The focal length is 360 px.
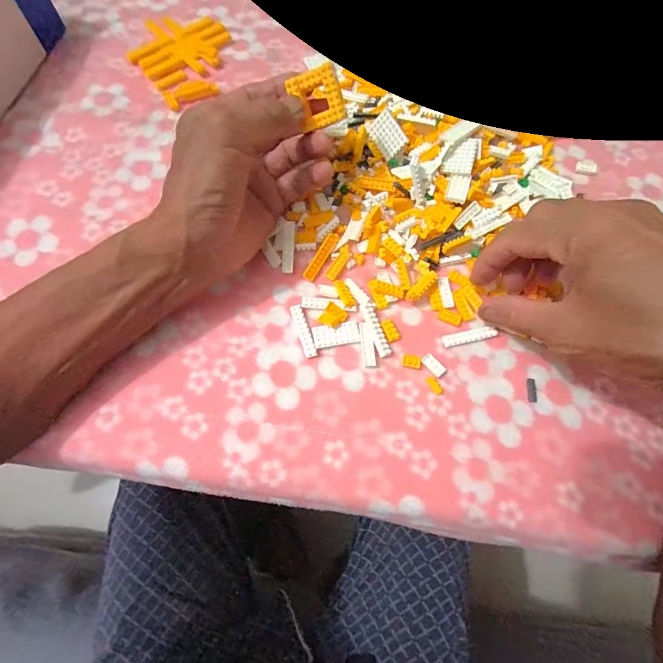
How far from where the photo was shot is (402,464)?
227mm

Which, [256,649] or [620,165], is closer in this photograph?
[620,165]

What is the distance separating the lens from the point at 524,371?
0.251 meters

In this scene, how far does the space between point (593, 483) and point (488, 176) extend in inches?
9.31

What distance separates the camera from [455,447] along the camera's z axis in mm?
231

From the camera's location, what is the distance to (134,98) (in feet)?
1.155

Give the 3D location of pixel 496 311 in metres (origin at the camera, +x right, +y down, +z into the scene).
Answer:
(0.107, -0.013, 0.234)

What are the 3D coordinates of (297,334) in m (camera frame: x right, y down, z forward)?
(-0.024, 0.002, 0.254)

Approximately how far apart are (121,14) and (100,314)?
425mm

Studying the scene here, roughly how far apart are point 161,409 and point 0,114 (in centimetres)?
31.7

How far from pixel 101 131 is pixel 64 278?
216 millimetres

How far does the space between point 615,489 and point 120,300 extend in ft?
1.053

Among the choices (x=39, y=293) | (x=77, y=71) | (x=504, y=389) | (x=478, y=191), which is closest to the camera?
(x=39, y=293)

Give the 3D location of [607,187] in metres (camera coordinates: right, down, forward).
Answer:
(0.244, -0.128, 0.319)

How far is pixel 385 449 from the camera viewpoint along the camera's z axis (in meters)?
0.229

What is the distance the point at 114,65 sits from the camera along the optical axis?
37.3cm

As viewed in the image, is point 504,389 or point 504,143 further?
point 504,143

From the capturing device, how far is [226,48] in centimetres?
37.7

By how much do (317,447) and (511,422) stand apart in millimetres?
129

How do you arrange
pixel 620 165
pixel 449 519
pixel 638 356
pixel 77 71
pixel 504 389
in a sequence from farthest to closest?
pixel 77 71
pixel 620 165
pixel 504 389
pixel 449 519
pixel 638 356

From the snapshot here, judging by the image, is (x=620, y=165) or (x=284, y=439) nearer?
(x=284, y=439)

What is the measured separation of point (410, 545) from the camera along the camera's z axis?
0.410m

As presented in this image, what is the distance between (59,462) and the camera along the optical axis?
0.751ft
